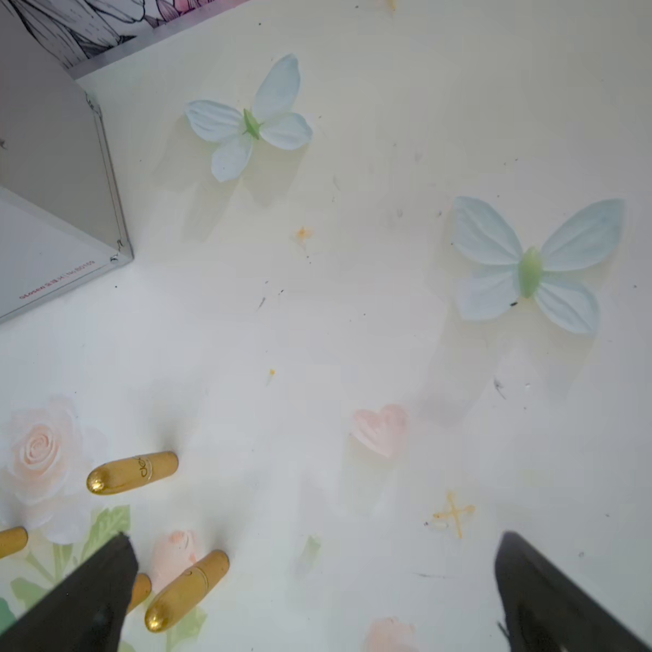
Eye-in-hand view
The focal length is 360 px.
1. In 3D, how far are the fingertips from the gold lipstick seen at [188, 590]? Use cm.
16.0cm
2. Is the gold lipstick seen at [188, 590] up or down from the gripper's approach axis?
down
